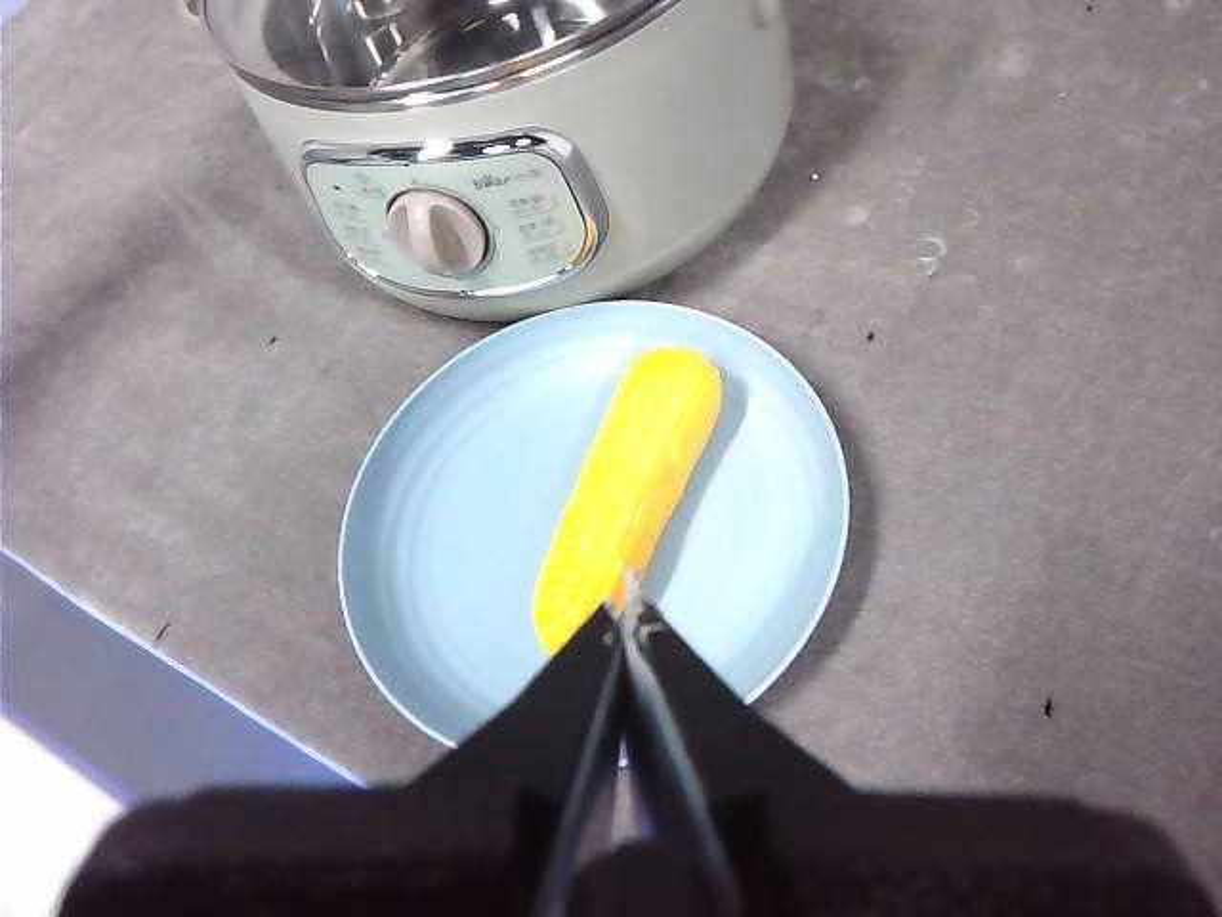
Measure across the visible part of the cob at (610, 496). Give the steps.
Actual size ~ 3.8 cm
Endpoints: (577, 481), (667, 522)
Apparent size = sqrt((667 - 577)**2 + (522 - 481)**2) = 99 px
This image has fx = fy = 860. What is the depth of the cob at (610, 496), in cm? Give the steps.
Depth = focal length * actual size / apparent size = 860 * 3.8 / 99 = 33.0 cm
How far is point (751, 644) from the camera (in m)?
0.307
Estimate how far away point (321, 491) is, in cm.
39.1
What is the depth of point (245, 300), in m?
0.470
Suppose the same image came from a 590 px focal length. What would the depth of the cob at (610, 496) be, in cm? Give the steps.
Depth = focal length * actual size / apparent size = 590 * 3.8 / 99 = 22.6 cm
